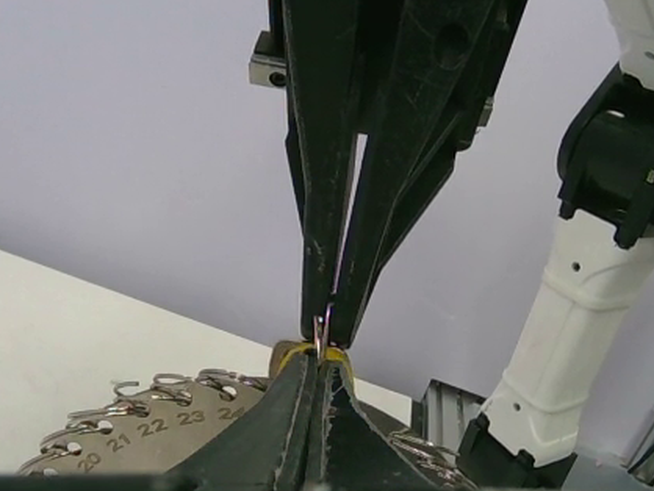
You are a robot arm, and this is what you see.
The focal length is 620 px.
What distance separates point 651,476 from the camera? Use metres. 0.762
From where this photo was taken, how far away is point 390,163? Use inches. 5.9
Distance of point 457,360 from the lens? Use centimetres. 81.8
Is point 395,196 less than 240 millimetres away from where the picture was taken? yes
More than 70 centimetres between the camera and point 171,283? yes
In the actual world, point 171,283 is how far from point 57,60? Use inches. 12.4
